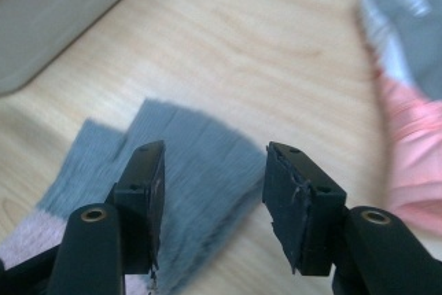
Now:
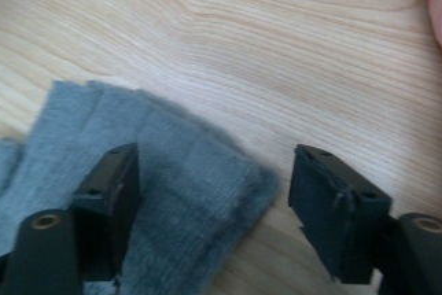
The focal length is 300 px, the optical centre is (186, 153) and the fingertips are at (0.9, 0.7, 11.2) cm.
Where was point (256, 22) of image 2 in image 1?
[273, 77]
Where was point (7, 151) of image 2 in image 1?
[118, 135]
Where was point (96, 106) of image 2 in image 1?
[174, 116]
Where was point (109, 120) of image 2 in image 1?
[182, 125]
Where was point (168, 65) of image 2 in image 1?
[216, 97]
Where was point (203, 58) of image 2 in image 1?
[238, 95]
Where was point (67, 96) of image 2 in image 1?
[155, 108]
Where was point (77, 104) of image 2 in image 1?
[161, 113]
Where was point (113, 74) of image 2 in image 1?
[181, 99]
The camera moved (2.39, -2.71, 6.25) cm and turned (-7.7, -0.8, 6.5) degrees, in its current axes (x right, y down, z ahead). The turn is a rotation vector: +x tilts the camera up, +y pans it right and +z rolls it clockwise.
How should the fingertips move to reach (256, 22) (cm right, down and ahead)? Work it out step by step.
Match in image 1: (273, 77)
Lens distortion: small, but the point shifts too little to triangulate reliably
Depth ≈ 14.1 cm
Right of the camera = (x − centre x) × depth ÷ focal length = (256 − 186) × 14.1 ÷ 300 = 3.3 cm
Down from the camera = (y − centre y) × depth ÷ focal length = (22 − 153) × 14.1 ÷ 300 = -6.2 cm
From the fingertips = (right, down, depth) − fingertips = (3.3, -6.2, 14.1) − (0.9, 0.7, 11.2) = (2.4, -6.9, 2.9) cm
Would closing now pinch that exact spot? no
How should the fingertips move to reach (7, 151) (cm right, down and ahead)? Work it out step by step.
Match in image 1: (118, 135)
Lens distortion: small
Corrected for the turn = (118, 135) rotated by (7.7, 0.8, -6.5) degrees = (117, 102)
Disparity in x = 117 − 7 = 110 px
Pixels from centre = 117 − 186 = -69 px
Depth = (focal length × move right − pixels from centre × move ahead) ÷ disparity = (300 × 2.39 − (-69) × 6.25) ÷ 110 = (717 − (-431.25)) ÷ 110 = 1148.25 ÷ 110 = 10.4 cm
Right of the camera = (x − centre x) × depth ÷ focal length = (7 − 186) × 10.4 ÷ 300 = -6.2 cm
Down from the camera = (y − centre y) × depth ÷ focal length = (151 − 153) × 10.4 ÷ 300 = -0.1 cm
From the fingertips = (right, down, depth) − fingertips = (-6.2, -0.1, 10.4) − (0.9, 0.7, 11.2) = (-7.1, -0.8, -0.8) cm
Would closing now pinch that exact spot? no
